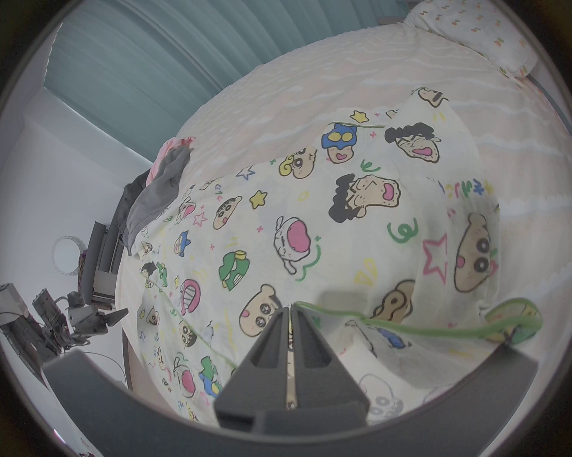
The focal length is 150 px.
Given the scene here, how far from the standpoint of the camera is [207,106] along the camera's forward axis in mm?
756

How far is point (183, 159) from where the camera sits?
0.410 m

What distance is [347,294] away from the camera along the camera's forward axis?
103 millimetres

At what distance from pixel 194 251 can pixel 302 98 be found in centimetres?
31.2

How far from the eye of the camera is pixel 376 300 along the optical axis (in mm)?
87

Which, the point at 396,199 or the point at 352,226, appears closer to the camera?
the point at 396,199

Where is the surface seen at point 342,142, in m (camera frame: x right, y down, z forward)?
(0.059, -0.090, 0.143)

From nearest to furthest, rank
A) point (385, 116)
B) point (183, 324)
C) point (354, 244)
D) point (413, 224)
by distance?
point (413, 224) < point (354, 244) < point (385, 116) < point (183, 324)

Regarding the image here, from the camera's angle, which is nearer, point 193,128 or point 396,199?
point 396,199

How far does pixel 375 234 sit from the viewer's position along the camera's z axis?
0.316 ft

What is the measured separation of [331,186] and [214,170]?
0.776 ft

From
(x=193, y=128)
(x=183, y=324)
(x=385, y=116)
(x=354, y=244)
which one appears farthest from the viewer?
(x=193, y=128)

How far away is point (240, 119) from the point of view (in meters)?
0.325

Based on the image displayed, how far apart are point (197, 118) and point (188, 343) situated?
42.48 inches

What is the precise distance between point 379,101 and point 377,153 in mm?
118

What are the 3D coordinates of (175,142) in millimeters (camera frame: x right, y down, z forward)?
(-412, -320, 452)

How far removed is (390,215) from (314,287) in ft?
0.250

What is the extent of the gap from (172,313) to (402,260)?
0.989 feet

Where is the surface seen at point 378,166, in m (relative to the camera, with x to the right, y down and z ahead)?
(0.075, -0.050, 0.107)

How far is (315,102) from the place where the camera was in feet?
0.670

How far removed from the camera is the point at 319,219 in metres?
0.134

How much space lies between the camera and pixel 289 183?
0.163 m

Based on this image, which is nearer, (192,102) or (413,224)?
(413,224)
